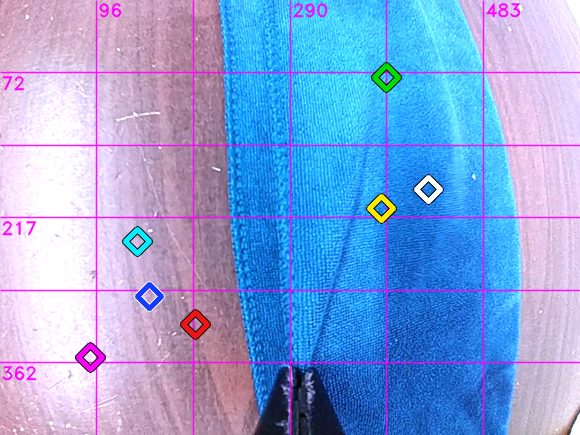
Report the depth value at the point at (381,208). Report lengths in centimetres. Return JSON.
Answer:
{"result_cm": 12.5}
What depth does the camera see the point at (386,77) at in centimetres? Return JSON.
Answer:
{"result_cm": 13.1}
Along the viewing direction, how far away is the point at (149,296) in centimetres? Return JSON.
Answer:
{"result_cm": 10.4}
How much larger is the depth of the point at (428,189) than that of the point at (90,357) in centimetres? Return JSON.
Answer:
{"result_cm": 3.7}
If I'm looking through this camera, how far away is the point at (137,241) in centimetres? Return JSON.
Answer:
{"result_cm": 10.5}
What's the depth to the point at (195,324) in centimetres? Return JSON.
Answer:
{"result_cm": 10.7}
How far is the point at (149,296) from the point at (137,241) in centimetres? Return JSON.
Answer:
{"result_cm": 2.1}
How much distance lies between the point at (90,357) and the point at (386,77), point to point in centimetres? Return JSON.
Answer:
{"result_cm": 17.9}
